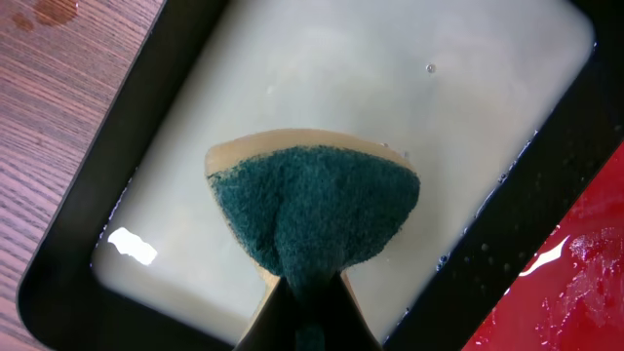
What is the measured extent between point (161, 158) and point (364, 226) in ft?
0.379

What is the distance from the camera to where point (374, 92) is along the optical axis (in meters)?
0.161

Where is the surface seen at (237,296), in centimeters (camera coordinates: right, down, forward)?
(-4.3, 6.8, 17.8)

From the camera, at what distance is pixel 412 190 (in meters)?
0.096

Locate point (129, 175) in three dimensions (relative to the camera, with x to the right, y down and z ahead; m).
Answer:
(-0.091, -0.001, 0.155)

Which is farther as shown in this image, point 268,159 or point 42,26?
point 42,26

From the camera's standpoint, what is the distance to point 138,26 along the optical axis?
148mm

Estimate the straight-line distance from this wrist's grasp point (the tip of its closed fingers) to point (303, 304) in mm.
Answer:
16

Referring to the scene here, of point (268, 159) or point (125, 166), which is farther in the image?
point (125, 166)

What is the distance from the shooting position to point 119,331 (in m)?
0.155

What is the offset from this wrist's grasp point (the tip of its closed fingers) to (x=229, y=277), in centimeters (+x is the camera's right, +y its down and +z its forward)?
(-4.5, 2.2, 8.0)

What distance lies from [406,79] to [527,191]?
0.084 meters

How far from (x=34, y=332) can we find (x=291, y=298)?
127mm

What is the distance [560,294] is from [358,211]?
0.629 ft

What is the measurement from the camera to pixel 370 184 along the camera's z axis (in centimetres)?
9.0

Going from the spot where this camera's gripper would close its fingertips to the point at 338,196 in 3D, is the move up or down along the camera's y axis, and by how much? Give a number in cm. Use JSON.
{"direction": "up", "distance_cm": 2.8}

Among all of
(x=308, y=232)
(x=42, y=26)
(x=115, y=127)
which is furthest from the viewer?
(x=42, y=26)

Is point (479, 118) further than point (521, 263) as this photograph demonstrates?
Yes

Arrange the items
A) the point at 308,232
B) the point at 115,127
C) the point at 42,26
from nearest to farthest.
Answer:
the point at 308,232 → the point at 115,127 → the point at 42,26

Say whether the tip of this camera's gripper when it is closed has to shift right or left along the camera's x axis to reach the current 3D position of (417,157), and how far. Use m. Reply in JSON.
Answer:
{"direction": "right", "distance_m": 0.057}

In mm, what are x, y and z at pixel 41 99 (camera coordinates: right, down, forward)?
(-131, -37, 151)

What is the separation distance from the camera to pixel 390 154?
0.165 metres

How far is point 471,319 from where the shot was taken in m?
0.153

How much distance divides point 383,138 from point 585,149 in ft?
0.303

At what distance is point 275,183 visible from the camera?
85 mm

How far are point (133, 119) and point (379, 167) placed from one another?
0.344 feet

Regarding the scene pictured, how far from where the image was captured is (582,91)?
16.1 cm
